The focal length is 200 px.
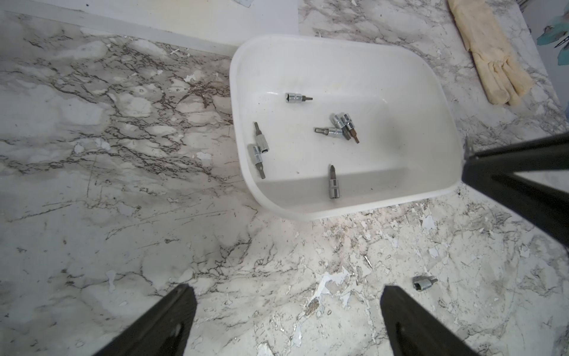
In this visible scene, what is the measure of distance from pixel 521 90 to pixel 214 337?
621 millimetres

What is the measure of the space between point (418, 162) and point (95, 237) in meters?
0.357

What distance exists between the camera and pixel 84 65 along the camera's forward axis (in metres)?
0.194

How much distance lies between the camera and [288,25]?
25.8cm

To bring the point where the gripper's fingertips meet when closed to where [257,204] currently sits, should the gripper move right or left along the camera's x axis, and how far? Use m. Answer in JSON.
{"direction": "left", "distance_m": 0.031}

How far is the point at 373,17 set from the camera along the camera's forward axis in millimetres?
336

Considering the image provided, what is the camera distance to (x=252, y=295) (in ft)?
0.626

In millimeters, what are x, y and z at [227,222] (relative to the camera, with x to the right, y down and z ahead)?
(-59, 38, 199)

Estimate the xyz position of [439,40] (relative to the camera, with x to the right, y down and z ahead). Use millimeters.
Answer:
(285, -247, 372)

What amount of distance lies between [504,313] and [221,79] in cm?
46.8

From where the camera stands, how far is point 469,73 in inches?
14.72

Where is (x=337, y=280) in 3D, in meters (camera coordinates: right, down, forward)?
(0.054, 0.101, 0.216)

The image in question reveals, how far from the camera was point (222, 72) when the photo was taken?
0.768ft

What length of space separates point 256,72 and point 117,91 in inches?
5.48

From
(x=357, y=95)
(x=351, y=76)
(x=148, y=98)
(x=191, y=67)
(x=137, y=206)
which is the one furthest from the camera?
(x=357, y=95)

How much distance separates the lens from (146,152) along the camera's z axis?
19.2 centimetres

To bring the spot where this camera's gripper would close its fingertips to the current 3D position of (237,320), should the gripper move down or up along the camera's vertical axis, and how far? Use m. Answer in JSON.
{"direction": "down", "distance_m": 0.069}

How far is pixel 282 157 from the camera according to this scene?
22.7 cm

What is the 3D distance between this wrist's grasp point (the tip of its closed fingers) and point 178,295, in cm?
4.8

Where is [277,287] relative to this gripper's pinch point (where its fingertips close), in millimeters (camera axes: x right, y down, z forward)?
(-10, 48, 103)

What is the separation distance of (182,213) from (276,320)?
0.432 feet

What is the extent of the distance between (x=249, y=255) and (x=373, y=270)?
144mm

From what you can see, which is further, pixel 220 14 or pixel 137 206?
pixel 220 14

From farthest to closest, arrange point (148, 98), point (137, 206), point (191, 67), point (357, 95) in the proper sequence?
point (357, 95)
point (191, 67)
point (148, 98)
point (137, 206)

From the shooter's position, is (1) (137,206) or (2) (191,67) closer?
(1) (137,206)

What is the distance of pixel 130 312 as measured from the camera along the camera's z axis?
16.3 cm

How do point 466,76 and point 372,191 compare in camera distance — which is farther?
point 466,76
